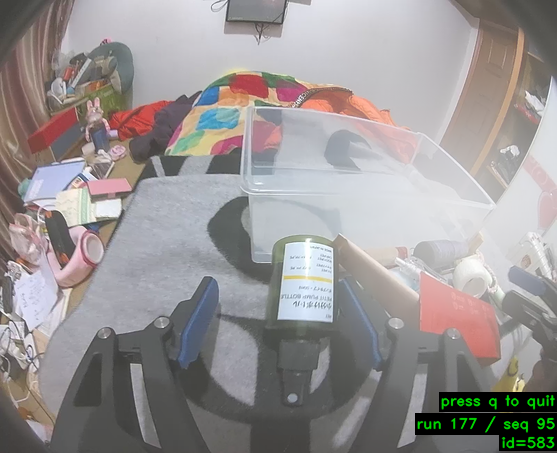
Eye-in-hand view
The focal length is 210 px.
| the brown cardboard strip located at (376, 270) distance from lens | 4.4 in |
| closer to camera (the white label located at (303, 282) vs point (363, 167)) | The white label located at (303, 282) |
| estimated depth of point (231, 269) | 5.9 in |
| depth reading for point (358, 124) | 9.2 in |
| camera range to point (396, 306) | 4.4 in |
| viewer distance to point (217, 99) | 24.4 in |
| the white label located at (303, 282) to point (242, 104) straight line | 27.4 in |
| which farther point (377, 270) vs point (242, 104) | Point (242, 104) |
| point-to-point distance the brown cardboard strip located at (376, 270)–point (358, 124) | 7.8 in |
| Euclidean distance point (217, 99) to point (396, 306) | 29.7 in |
